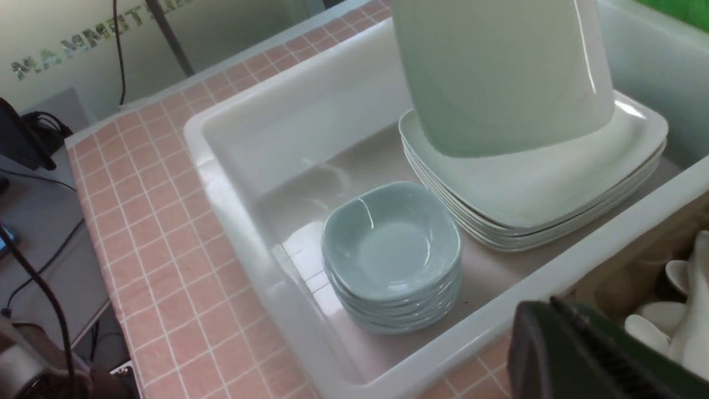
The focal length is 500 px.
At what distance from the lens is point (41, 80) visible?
3.539ft

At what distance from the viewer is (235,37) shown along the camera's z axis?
3.565 feet

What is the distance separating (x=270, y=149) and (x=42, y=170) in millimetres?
663

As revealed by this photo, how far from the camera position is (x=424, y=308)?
0.47 meters

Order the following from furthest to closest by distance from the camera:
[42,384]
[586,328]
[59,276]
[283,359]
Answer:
[59,276]
[283,359]
[42,384]
[586,328]

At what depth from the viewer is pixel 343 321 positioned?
21.55 inches

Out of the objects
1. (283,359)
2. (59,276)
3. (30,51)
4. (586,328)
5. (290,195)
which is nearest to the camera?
(586,328)

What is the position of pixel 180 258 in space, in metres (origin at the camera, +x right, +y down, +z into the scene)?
(-0.236, 0.064, 0.645)

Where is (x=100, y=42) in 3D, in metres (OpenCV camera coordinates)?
(-0.562, -0.354, 1.074)

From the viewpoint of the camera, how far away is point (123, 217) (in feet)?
2.31

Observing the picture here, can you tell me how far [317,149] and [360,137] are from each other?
0.215ft

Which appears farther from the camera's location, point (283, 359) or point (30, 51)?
point (30, 51)

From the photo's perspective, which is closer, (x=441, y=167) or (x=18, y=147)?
(x=441, y=167)

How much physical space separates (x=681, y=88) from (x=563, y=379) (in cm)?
56.4

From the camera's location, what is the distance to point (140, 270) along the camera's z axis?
645mm

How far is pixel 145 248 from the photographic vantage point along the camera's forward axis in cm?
66.5

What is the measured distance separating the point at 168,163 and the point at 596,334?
29.32 inches

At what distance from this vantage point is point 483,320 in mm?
375

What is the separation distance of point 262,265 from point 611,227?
0.30 meters

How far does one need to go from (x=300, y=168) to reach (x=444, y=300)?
29.2 centimetres

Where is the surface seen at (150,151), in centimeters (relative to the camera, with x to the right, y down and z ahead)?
(-32.9, -8.9, 77.6)

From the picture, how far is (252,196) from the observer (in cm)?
64.9
